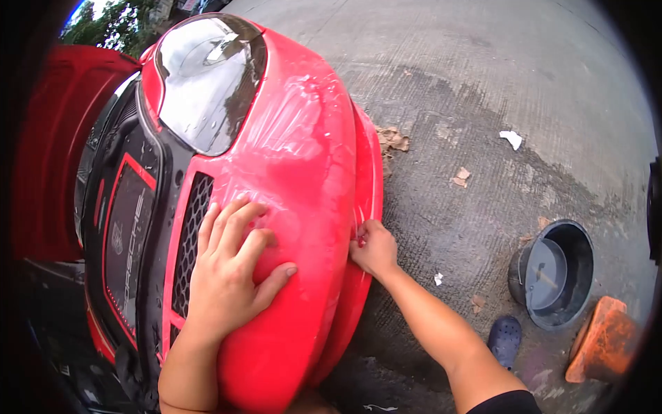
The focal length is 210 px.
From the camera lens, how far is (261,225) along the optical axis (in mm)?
263

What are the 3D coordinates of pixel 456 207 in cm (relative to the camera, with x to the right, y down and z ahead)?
(41.7, 0.1, 62.3)

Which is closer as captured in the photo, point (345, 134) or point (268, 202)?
point (268, 202)

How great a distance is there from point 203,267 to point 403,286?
1.106 feet

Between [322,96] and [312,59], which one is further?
[312,59]

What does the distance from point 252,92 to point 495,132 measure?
31.72 inches

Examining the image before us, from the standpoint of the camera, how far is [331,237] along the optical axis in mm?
290

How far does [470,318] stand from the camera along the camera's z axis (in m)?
0.506

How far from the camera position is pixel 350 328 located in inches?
18.69

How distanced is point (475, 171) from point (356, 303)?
1.909ft

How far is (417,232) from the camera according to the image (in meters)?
0.665

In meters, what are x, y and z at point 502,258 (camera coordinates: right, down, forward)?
(0.546, 0.161, 0.506)

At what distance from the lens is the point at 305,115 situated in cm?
30.6

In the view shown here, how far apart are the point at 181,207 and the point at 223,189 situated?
0.232ft

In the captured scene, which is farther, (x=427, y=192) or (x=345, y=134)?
(x=427, y=192)

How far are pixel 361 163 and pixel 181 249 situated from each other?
44.3 cm

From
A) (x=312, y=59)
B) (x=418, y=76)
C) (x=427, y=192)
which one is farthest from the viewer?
(x=418, y=76)

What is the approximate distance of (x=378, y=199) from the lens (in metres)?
0.525

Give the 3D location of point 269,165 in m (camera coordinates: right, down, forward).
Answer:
(-0.083, -0.055, 0.275)

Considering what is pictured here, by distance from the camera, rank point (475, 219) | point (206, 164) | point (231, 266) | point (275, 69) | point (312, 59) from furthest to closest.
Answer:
point (475, 219) → point (312, 59) → point (275, 69) → point (206, 164) → point (231, 266)

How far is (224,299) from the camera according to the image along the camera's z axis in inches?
7.54

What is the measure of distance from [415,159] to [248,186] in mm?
639

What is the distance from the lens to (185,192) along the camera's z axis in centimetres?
24.6
